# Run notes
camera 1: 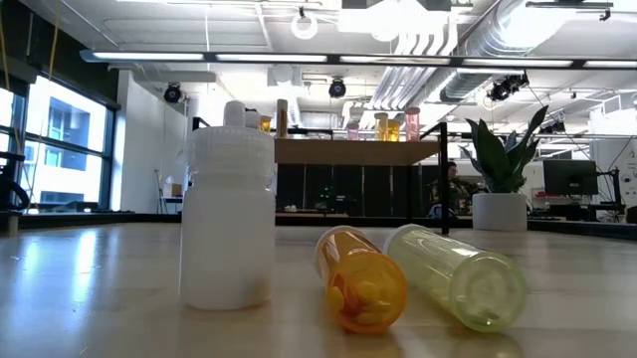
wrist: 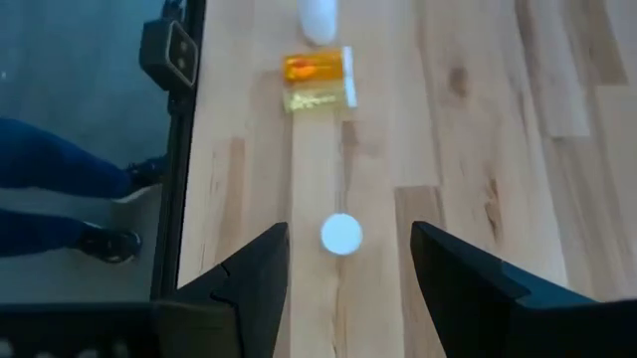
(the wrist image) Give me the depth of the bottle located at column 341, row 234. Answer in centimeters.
21.0

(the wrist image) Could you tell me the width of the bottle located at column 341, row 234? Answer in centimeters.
2.7

